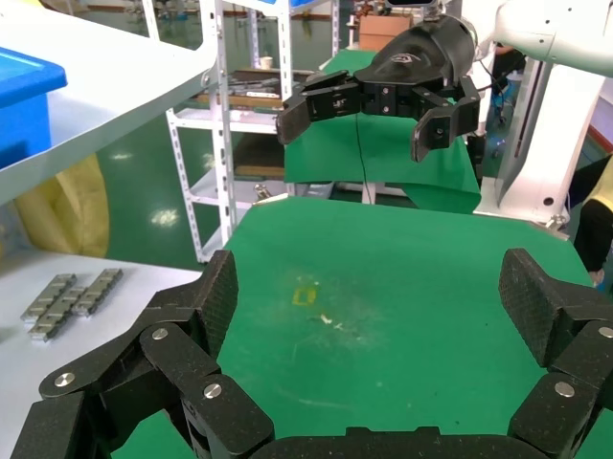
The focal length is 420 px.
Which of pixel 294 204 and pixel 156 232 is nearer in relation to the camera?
pixel 294 204

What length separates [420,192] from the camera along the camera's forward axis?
1470mm

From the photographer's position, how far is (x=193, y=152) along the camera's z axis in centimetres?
302.8

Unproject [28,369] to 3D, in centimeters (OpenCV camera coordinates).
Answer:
(-38.4, 19.5, 60.1)

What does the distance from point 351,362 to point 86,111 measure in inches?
16.23

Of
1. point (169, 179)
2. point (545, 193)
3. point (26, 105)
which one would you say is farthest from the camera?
point (169, 179)

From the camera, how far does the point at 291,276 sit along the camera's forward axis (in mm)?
661

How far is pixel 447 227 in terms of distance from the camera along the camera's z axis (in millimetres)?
802

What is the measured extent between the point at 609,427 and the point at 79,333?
2.397 ft

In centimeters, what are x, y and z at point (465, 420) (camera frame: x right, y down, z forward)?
(18.1, 21.7, 45.5)

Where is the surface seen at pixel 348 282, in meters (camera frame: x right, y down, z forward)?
(0.066, 0.084, 0.652)

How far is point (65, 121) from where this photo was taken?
0.421 metres

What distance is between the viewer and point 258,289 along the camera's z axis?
0.632m

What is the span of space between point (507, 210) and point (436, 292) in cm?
159.0

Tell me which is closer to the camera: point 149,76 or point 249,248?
point 149,76

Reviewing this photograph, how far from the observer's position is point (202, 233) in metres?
2.177

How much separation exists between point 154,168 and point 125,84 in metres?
2.500

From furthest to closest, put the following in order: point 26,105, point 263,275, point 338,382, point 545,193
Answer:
point 545,193 > point 263,275 > point 338,382 > point 26,105

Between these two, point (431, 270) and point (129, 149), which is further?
point (129, 149)

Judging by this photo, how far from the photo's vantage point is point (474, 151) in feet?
4.903

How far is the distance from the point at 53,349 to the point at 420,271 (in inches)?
22.57

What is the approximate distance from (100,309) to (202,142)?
8.638ft

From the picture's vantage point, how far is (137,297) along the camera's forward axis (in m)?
0.746
